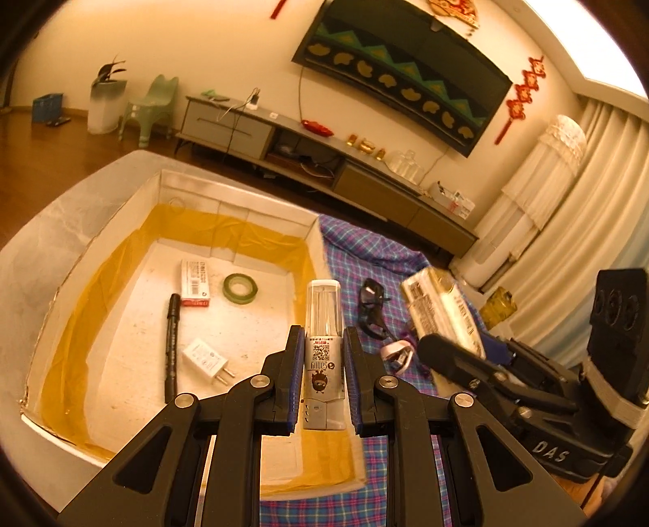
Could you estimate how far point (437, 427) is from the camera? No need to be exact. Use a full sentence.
The distance from the camera to point (437, 427) is 6 centimeters.
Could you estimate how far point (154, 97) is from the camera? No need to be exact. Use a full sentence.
The distance from the camera to point (154, 97) is 124 centimeters.
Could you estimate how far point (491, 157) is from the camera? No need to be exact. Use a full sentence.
The distance from the camera to point (491, 157) is 155 centimeters.
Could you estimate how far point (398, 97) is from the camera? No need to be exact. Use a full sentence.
The distance from the camera to point (398, 97) is 130 centimeters.
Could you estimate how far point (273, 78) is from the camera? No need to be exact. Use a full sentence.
The distance from the camera to point (273, 78) is 132 centimeters.
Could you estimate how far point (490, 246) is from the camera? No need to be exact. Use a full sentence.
The distance from the camera to point (490, 246) is 163 centimeters.
